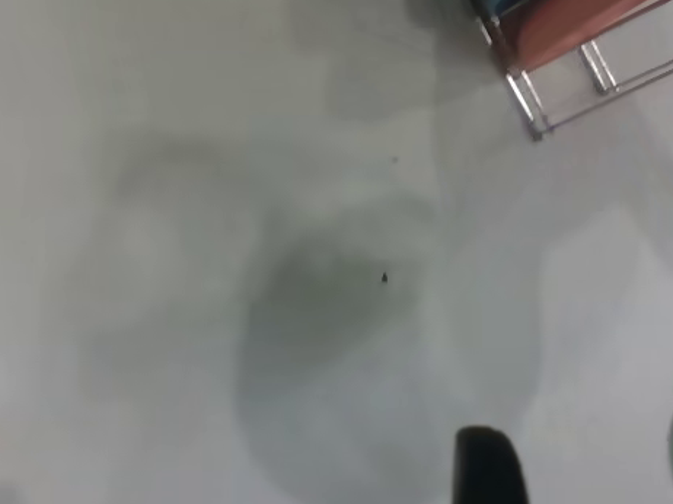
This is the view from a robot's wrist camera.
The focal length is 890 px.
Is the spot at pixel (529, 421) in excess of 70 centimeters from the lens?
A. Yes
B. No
B

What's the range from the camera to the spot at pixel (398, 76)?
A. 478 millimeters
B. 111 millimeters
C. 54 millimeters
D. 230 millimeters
A

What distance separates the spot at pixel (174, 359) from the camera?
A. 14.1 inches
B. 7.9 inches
A

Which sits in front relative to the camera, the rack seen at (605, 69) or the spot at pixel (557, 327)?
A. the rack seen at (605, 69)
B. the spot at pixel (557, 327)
B

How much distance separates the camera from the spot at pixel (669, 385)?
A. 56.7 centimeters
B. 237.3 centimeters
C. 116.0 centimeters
A

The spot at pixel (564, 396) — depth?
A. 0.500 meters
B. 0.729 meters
A

